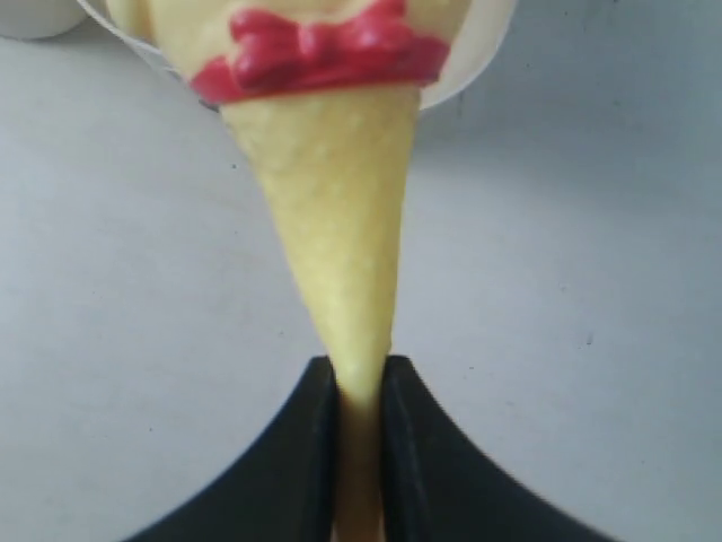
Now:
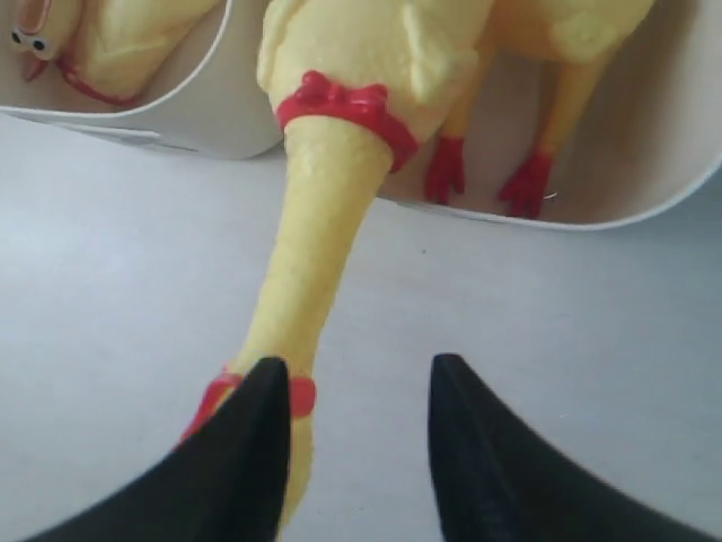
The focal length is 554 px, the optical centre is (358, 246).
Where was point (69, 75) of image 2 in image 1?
out of view
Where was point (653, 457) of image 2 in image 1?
[426, 371]
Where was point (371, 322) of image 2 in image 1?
[168, 235]
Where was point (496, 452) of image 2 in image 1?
on the gripper
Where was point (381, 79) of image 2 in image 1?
out of view
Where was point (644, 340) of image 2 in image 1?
[428, 265]
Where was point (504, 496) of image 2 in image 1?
on the gripper
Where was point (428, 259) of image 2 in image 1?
[234, 174]
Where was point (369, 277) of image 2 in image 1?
[169, 187]
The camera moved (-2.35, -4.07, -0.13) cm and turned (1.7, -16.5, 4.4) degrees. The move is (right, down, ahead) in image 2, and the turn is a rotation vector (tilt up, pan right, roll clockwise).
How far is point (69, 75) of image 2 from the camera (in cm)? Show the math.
In image 1: out of view, so can't triangulate
Depth by eye ~ 34.1 cm
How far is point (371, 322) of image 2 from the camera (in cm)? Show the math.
In image 1: (168, 235)
Lens distortion: small
Without the rotation = (168, 235) rotated by (-1.7, 16.5, -4.4) degrees = (335, 260)
Parallax in y = 260 - 322 = -62 px
Pixels from centre = 260 - 246 = 14 px
Depth = (focal length * move down - pixels from centre * move ahead) / parallax = (554 * (-4.07) - 14 * (-0.13)) / (-62) = (-2254.78 - (-1.82)) / (-62) = -2252.96 / (-62) = 36.3 cm
